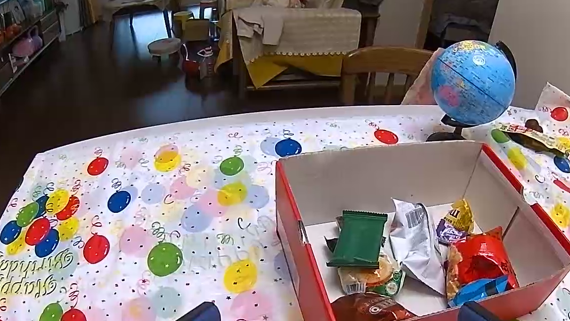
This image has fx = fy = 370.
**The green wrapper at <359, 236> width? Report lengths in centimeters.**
5.0 centimeters.

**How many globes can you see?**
There is one globe.

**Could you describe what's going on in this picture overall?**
A table with a colourful balloon-print birthday tablecloth holds an open box with red outer sides and several snack-like packets inside. A small blue globe stands behind the box, and two dark gripper tips show at the bottom edge. Beyond the table is a room with a dark floor, a wooden chair, a cloth-covered table and shelves on the left.

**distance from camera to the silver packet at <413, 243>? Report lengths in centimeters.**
44.2 centimeters.

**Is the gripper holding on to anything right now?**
No, nothing that can be seen.

